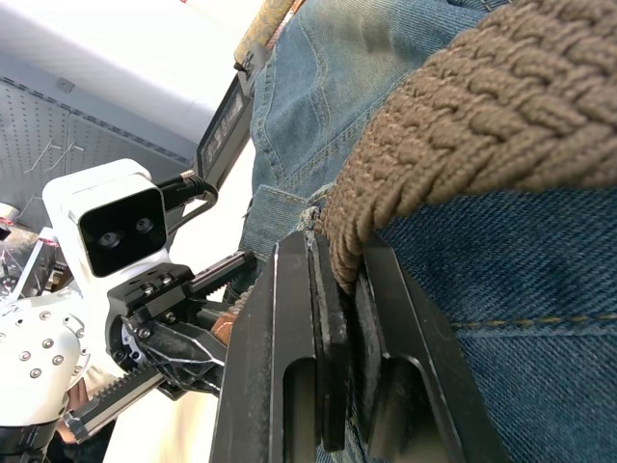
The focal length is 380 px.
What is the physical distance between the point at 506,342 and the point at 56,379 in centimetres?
25.5

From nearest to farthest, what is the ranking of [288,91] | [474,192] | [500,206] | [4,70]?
[474,192]
[500,206]
[288,91]
[4,70]

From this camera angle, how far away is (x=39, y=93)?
0.768 meters

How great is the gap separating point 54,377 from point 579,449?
264mm

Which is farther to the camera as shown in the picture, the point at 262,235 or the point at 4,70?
the point at 4,70

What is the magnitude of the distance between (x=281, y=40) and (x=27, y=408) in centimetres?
38.0

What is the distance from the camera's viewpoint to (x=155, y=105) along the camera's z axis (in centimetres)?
91.3

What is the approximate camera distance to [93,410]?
163 millimetres

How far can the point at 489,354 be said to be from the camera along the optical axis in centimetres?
9.1

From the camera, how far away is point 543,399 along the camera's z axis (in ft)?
0.271

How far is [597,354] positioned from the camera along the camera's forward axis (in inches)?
2.99

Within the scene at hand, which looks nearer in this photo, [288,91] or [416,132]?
[416,132]

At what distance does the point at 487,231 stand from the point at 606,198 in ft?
0.079

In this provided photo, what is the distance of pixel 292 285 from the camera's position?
6.7cm

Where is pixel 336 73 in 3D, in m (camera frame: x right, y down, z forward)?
(0.022, -0.111, 0.274)

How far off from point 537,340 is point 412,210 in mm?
51

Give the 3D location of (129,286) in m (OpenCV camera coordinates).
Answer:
(-0.089, 0.031, 0.185)

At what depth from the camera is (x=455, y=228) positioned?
0.094 m

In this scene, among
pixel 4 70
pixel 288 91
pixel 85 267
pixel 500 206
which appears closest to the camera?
pixel 500 206

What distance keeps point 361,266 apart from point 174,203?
0.514 feet

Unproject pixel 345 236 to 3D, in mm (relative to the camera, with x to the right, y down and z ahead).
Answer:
(7, 2, 69)

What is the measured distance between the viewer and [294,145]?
30.2 centimetres

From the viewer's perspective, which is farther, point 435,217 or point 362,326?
point 435,217
